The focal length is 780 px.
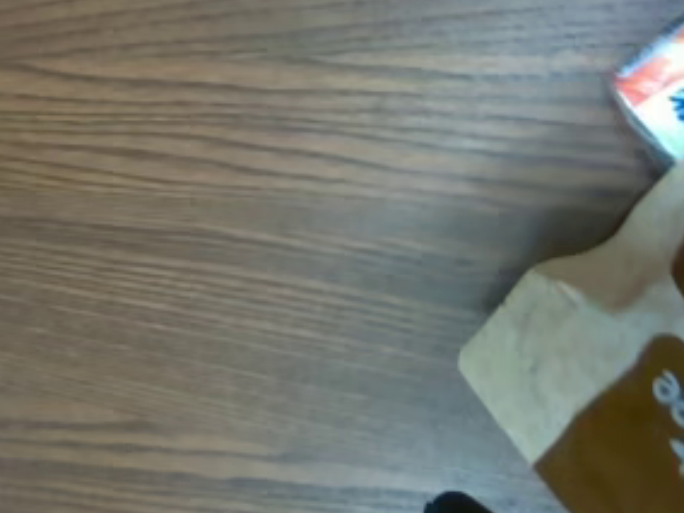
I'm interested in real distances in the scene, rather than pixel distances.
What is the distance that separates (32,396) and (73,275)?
0.070 m

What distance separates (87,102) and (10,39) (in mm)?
50

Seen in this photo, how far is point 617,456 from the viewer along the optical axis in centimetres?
24.1

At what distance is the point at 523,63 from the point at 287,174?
9.3 cm

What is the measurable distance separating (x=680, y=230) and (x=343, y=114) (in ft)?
0.392

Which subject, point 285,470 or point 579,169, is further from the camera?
point 285,470

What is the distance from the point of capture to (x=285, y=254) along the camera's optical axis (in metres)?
0.318

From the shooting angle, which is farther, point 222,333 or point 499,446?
point 222,333

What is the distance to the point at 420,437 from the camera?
1.043 ft

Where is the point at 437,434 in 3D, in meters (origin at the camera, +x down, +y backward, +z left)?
(0.069, -0.316, -0.035)

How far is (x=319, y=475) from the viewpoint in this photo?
1.094ft

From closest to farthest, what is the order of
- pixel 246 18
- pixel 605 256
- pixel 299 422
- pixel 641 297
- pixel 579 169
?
pixel 641 297
pixel 605 256
pixel 579 169
pixel 246 18
pixel 299 422

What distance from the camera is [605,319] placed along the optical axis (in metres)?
0.244

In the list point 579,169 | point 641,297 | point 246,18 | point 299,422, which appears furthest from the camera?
point 299,422

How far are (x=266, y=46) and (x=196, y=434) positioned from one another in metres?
0.171

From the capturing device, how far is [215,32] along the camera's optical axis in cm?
30.8

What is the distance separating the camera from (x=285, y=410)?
1.089 feet

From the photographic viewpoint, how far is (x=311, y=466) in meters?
0.333

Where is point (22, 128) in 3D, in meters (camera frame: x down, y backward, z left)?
(-0.059, -0.341, 0.147)

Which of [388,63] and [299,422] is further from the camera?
[299,422]

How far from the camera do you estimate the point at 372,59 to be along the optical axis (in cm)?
29.4

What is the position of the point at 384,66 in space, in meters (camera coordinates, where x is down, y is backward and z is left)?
(-0.070, -0.294, -0.014)

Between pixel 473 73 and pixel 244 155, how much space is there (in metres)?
0.092
